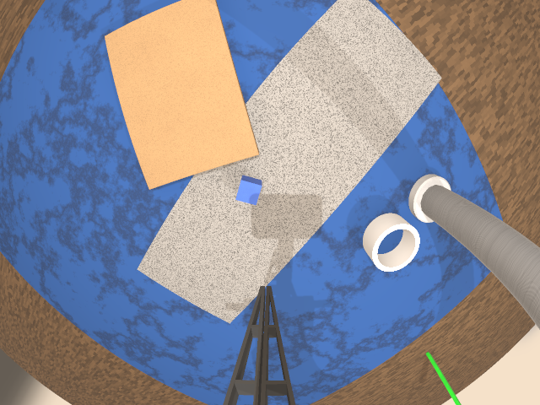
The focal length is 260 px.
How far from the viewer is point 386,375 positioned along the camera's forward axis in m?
2.024

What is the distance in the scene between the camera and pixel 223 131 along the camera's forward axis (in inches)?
14.07

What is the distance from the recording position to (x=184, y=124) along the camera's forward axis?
0.351m

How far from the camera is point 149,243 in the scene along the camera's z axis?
442mm

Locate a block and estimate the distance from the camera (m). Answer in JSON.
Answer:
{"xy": [249, 190], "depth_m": 0.384}

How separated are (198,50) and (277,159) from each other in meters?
0.201

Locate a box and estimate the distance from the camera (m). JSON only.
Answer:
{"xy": [180, 92], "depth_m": 0.335}

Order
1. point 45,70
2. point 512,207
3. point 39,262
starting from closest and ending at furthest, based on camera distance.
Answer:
point 45,70, point 39,262, point 512,207

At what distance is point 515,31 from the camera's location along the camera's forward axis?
3.291 ft

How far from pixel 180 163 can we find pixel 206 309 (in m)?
0.300

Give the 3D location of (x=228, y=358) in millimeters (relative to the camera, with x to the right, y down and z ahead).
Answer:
(-104, 371, 554)

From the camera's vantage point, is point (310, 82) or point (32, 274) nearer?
point (310, 82)

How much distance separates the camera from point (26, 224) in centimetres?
42.0

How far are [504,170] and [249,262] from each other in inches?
77.03

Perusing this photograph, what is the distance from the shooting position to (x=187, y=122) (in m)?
0.351

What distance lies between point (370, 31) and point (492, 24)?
67.60 inches

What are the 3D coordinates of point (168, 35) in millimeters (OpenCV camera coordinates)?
(-147, -236, 305)

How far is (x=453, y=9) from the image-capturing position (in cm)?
100.2

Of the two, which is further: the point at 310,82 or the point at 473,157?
the point at 473,157
